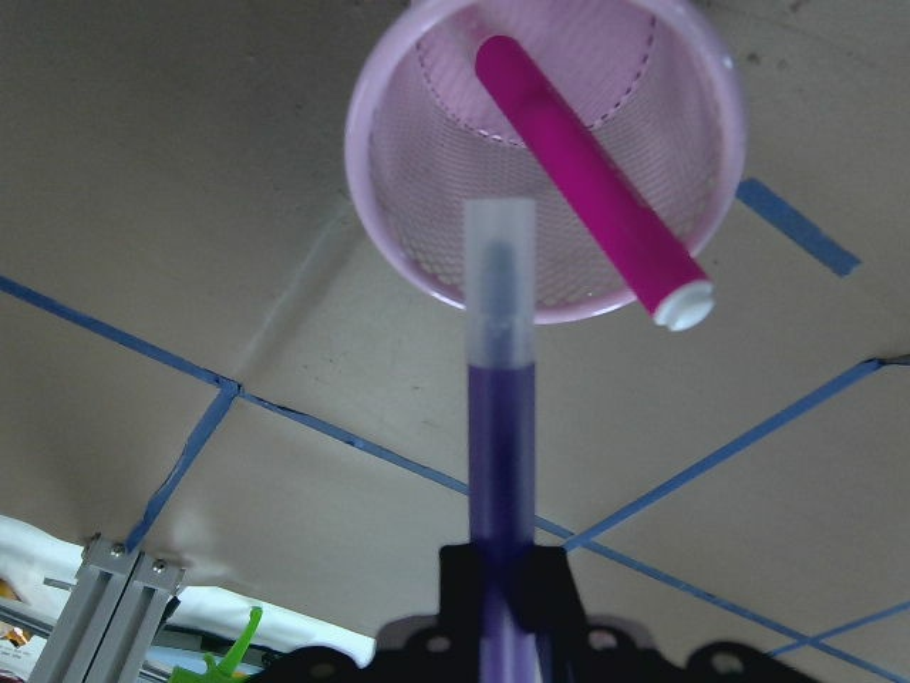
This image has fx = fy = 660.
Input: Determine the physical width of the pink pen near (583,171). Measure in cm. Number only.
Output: 1.5
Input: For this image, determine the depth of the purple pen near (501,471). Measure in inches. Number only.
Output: 5.7
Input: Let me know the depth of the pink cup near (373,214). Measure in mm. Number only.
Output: 163
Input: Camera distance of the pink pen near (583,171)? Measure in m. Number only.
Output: 0.165
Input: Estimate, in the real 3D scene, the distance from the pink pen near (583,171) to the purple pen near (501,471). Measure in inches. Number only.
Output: 3.0
